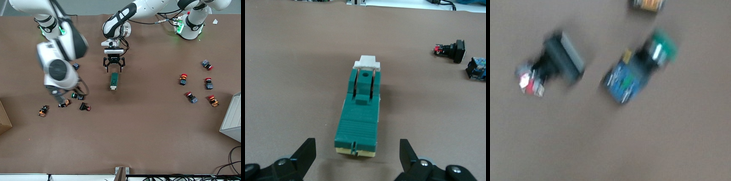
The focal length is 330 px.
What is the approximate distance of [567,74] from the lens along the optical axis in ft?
1.059

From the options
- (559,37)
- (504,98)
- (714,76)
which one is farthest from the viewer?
(714,76)

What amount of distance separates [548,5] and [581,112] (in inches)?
4.61

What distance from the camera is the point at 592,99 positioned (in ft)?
1.194

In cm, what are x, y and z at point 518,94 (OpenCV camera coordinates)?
(-9.4, 0.4, 35.3)

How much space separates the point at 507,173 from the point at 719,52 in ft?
0.893

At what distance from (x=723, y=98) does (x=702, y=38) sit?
0.254 feet

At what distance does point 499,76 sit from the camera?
1.140ft

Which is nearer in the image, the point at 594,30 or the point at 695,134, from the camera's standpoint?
the point at 594,30

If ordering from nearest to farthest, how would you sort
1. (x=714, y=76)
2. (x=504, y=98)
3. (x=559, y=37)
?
1. (x=559, y=37)
2. (x=504, y=98)
3. (x=714, y=76)

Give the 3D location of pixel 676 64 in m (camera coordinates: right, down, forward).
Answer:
(0.077, -0.030, 0.371)

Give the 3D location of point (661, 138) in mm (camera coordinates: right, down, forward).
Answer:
(61, 57, 383)

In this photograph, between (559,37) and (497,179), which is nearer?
(559,37)

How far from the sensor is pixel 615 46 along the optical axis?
35.8cm

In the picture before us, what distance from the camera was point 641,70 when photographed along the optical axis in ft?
1.097

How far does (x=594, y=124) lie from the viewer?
36.9 cm

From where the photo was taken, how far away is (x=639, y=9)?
35.5cm

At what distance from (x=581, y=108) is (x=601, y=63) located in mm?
54

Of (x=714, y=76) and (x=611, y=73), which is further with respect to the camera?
(x=714, y=76)

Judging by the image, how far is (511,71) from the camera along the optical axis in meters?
0.348

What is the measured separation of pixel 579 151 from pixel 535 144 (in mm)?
47

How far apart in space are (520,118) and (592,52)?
0.335 feet

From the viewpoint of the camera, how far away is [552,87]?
14.00 inches
